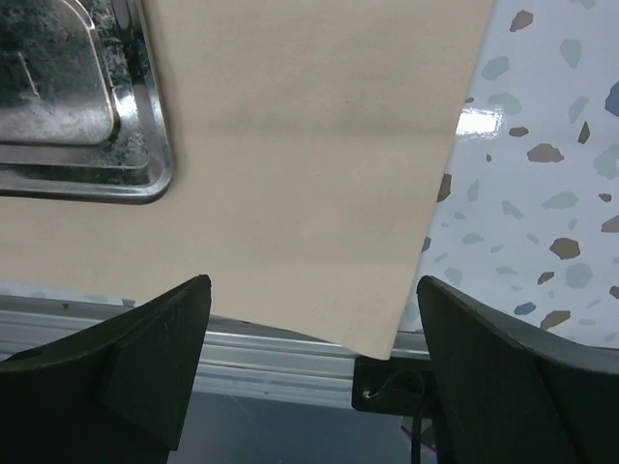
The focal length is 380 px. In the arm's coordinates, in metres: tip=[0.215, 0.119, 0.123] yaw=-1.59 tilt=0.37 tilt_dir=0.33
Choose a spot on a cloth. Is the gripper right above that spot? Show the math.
Cloth: pixel (309, 145)
Spot straight below the gripper: (338, 178)
Error right in the image ~ -0.018 m
Error up in the image ~ 0.022 m
Image right, in the arm's axes = (cos(yaw), sin(yaw)) = (cos(-1.59), sin(-1.59)) = (-0.019, -1.000)
Image up, in the arm's axes = (-sin(yaw), cos(yaw)) = (1.000, -0.019)
Move = error right * image right + error up * image up = -0.018 * (-0.019, -1.000) + 0.022 * (1.000, -0.019) = (0.022, 0.018) m
Target = tip + move = (0.215, 0.119) + (0.022, 0.018) = (0.237, 0.137) m
Length of the move = sqrt(0.022**2 + 0.018**2) = 0.028 m
Lined up (within 0.02 m)? 0.028 >= 0.02, so no
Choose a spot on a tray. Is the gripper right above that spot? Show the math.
Tray: pixel (86, 117)
Spot straight below the gripper: (338, 178)
Error right in the image ~ -0.164 m
Error up in the image ~ 0.036 m
Image right, in the arm's axes = (cos(yaw), sin(yaw)) = (cos(-1.59), sin(-1.59)) = (-0.019, -1.000)
Image up, in the arm's axes = (-sin(yaw), cos(yaw)) = (1.000, -0.019)
Move = error right * image right + error up * image up = -0.164 * (-0.019, -1.000) + 0.036 * (1.000, -0.019) = (0.039, 0.163) m
Target = tip + move = (0.215, 0.119) + (0.039, 0.163) = (0.254, 0.282) m
Length of the move = sqrt(0.039**2 + 0.163**2) = 0.168 m
Lined up (within 0.02 m)? 0.168 >= 0.02, so no
